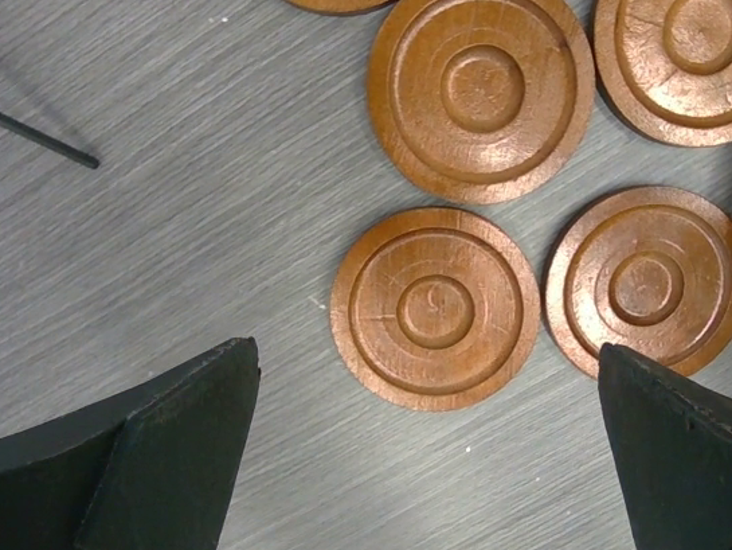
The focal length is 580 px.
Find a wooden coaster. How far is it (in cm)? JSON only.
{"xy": [481, 63], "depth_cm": 27.8}
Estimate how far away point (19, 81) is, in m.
0.277
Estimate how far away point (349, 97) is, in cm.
28.5
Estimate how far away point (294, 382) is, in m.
0.320
